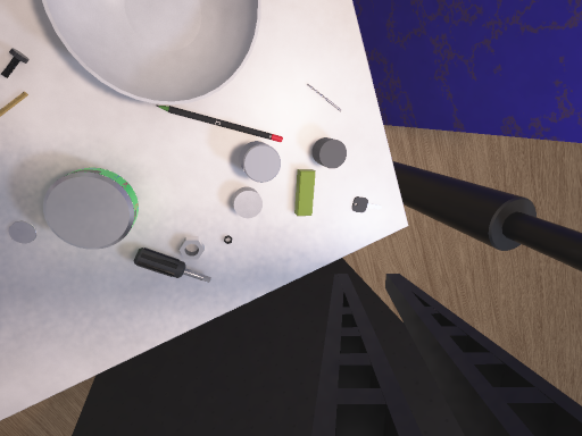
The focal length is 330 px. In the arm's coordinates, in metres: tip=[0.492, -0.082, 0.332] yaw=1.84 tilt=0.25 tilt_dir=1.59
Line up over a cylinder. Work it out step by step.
Cylinder: at (259, 161)
Where the gripper would land: (252, 160)
Gap right in the image: about 0.008 m
Gap up in the image: about -0.001 m
Image right, in the arm's axes = (cos(yaw), sin(yaw)) = (cos(1.84), sin(1.84)) = (-0.266, 0.964)
Image up, in the arm's axes = (-sin(yaw), cos(yaw)) = (-0.964, -0.266)
Move = gap right * image right + gap up * image up = 0.008 * (-0.266, 0.964) + (-0.001) * (-0.964, -0.266) = (-0.001, 0.008) m
New position = tip + move = (0.492, -0.082) + (-0.001, 0.008) = (0.491, -0.074) m
Length of the move = sqrt((-0.001)^2 + 0.008^2) = 0.008 m
Lined up already (within 0.02 m)? 0.008 < 0.02, so yes
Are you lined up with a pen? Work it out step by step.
Pen: at (221, 123)
Where the gripper would land: (252, 160)
Gap right in the image: about -0.029 m
Gap up in the image: about 0.039 m
Image right, in the arm's axes = (cos(yaw), sin(yaw)) = (cos(1.84), sin(1.84)) = (-0.266, 0.964)
Image up, in the arm's axes = (-sin(yaw), cos(yaw)) = (-0.964, -0.266)
Move = gap right * image right + gap up * image up = -0.029 * (-0.266, 0.964) + 0.039 * (-0.964, -0.266) = (-0.030, -0.038) m
New position = tip + move = (0.492, -0.082) + (-0.030, -0.038) = (0.462, -0.120) m
Length of the move = sqrt((-0.030)^2 + (-0.038)^2) = 0.048 m
Lined up (within 0.02 m)? 0.048 >= 0.02, so no
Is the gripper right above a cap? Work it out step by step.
Cap: at (329, 152)
Where the gripper would land: (252, 160)
Gap right in the image: about 0.093 m
Gap up in the image: about 0.003 m
Image right, in the arm's axes = (cos(yaw), sin(yaw)) = (cos(1.84), sin(1.84)) = (-0.266, 0.964)
Image up, in the arm's axes = (-sin(yaw), cos(yaw)) = (-0.964, -0.266)
Move = gap right * image right + gap up * image up = 0.093 * (-0.266, 0.964) + 0.003 * (-0.964, -0.266) = (-0.028, 0.089) m
New position = tip + move = (0.492, -0.082) + (-0.028, 0.089) = (0.464, 0.007) m
Length of the move = sqrt((-0.028)^2 + 0.089^2) = 0.093 m
Lined up (within 0.02 m)? 0.093 >= 0.02, so no
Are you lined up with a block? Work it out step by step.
Block: at (305, 192)
Where the gripper would land: (252, 160)
Gap right in the image: about 0.069 m
Gap up in the image: about -0.047 m
Image right, in the arm's axes = (cos(yaw), sin(yaw)) = (cos(1.84), sin(1.84)) = (-0.266, 0.964)
Image up, in the arm's axes = (-sin(yaw), cos(yaw)) = (-0.964, -0.266)
Move = gap right * image right + gap up * image up = 0.069 * (-0.266, 0.964) + (-0.047) * (-0.964, -0.266) = (0.027, 0.079) m
New position = tip + move = (0.492, -0.082) + (0.027, 0.079) = (0.519, -0.003) m
Length of the move = sqrt(0.027^2 + 0.079^2) = 0.083 m
Lined up (within 0.02 m)? 0.083 >= 0.02, so no
